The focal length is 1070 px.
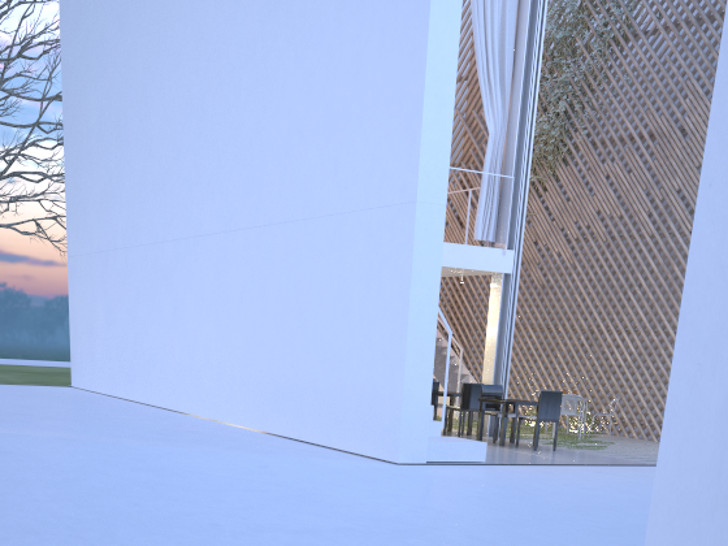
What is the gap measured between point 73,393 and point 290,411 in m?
4.86

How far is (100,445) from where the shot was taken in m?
6.50

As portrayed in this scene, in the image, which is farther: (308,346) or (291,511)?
(308,346)

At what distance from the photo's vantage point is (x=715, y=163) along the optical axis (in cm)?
179

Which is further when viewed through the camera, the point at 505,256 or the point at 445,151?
the point at 505,256

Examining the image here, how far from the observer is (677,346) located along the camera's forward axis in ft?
5.87

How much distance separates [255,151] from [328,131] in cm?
114

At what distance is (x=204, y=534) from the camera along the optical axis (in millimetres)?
3636

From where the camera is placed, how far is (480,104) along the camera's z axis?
12.4 meters

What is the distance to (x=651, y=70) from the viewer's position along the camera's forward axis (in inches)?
413

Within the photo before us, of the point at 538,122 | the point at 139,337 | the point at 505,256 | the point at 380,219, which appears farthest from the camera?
the point at 538,122

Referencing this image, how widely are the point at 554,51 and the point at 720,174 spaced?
994 cm

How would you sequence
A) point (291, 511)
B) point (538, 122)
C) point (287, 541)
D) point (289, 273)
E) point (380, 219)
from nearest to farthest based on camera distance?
point (287, 541) < point (291, 511) < point (380, 219) < point (289, 273) < point (538, 122)

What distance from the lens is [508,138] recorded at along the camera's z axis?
917cm

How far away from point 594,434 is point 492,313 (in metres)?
1.81

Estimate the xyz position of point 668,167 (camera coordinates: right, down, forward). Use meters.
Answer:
(2.55, -0.79, 10.17)

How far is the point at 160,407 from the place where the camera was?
10359mm

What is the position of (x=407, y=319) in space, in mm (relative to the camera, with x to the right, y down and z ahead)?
(245, 246, 6448)

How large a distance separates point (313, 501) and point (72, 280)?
8.92 meters

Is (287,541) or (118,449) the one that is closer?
(287,541)

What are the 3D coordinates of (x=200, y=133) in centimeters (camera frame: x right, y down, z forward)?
(-126, -98, 946)

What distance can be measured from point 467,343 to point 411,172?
571 centimetres

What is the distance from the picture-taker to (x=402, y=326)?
6490 mm
